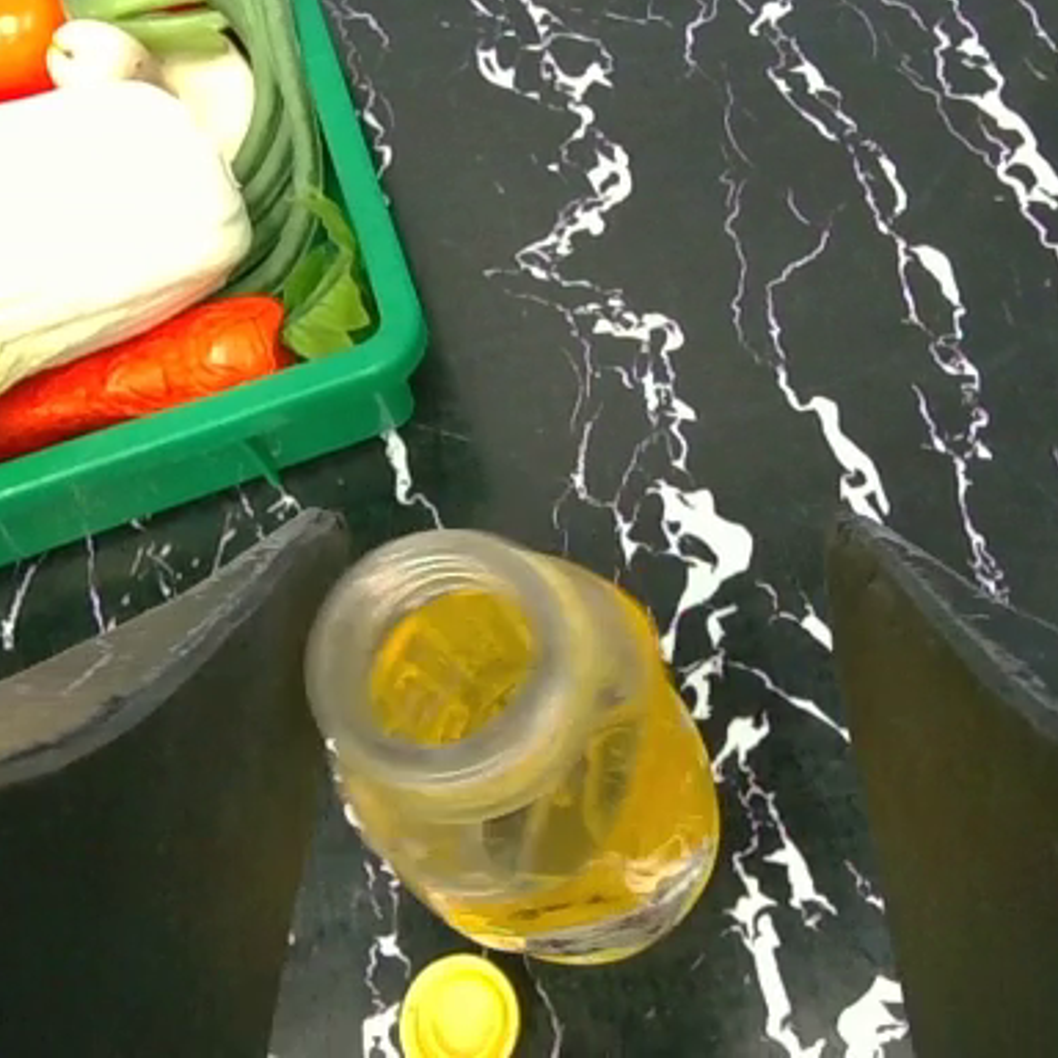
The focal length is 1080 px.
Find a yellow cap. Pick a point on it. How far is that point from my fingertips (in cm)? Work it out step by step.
Where the fingertips would meet: at (590, 549), depth ≈ 14.9 cm
Yellow cap: at (461, 1004), depth ≈ 27.9 cm
Forward = object depth − fingertip depth = 27.9 − 14.9 = 13.0 cm
Right of the fingertips ≈ -3.5 cm
Down from the fingertips ≈ 13.6 cm
Straight-line distance = √(forward² + right² + down²) = √(13.0² + (-3.5)² + 13.6²) = 19.1 cm
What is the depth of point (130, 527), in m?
0.358
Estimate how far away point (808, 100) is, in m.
0.422
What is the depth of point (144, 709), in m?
0.086
